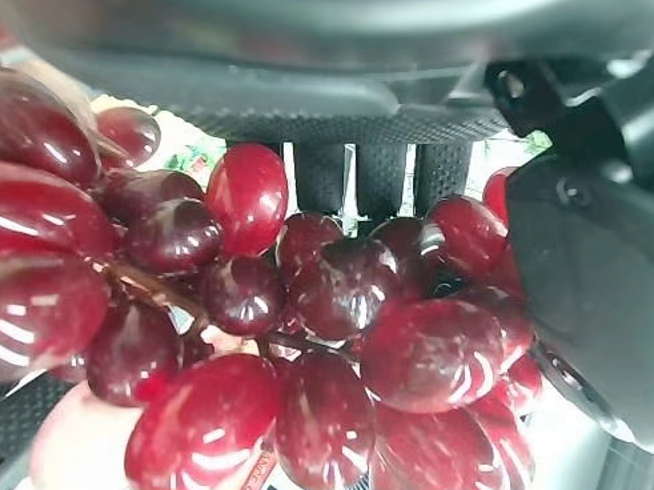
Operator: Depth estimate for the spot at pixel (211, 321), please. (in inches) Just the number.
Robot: 3.5
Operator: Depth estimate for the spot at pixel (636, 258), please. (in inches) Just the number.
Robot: 2.1
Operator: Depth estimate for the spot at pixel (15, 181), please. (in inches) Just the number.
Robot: 3.2
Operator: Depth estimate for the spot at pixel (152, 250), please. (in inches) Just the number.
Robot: 3.4
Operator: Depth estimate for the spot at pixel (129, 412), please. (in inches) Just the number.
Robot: 3.8
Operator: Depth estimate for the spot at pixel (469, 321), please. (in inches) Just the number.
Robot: 3.1
